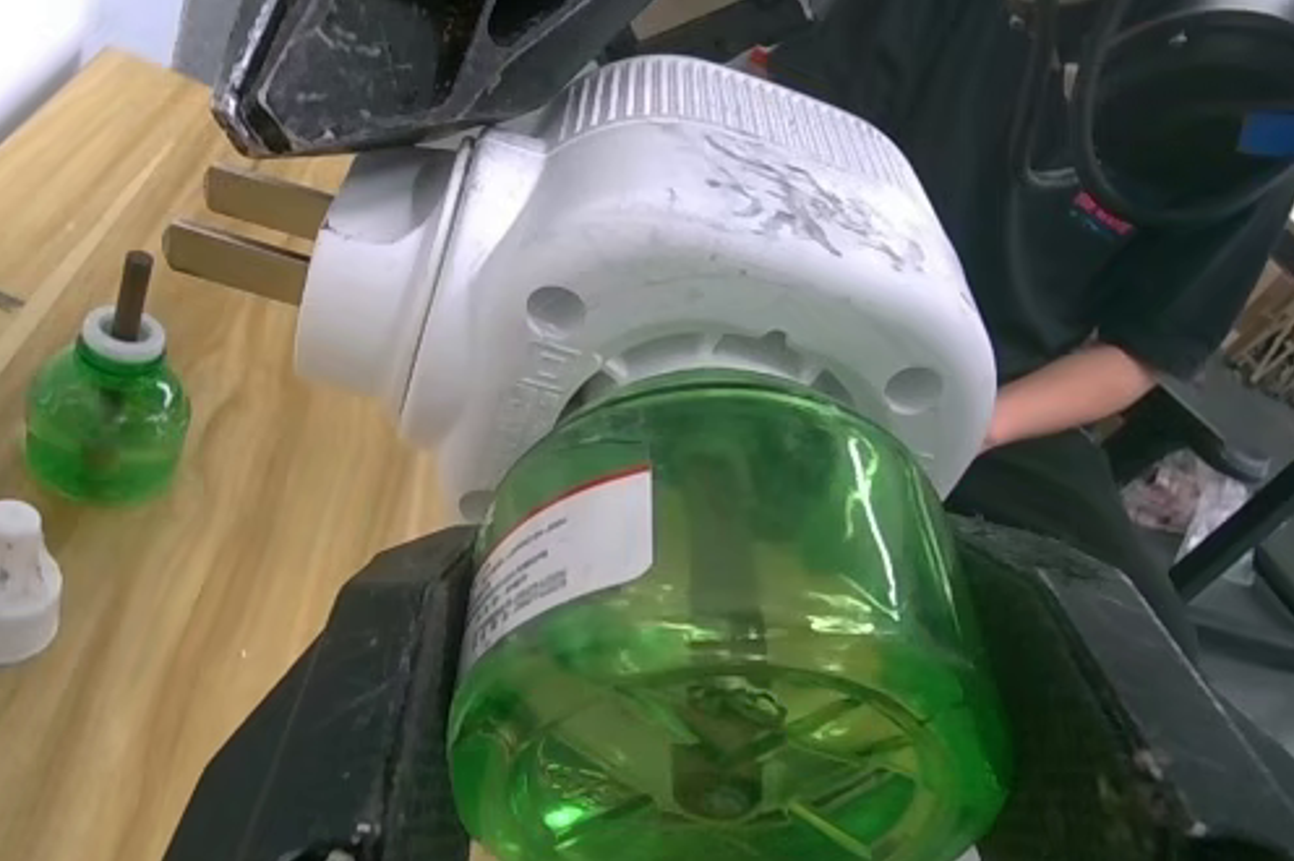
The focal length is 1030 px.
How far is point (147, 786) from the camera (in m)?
0.25
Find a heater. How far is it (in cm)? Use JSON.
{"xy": [687, 246], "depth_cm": 9.0}
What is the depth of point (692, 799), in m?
0.08
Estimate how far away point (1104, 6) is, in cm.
23.5
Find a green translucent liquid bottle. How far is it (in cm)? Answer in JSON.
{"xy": [713, 640], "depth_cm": 6.6}
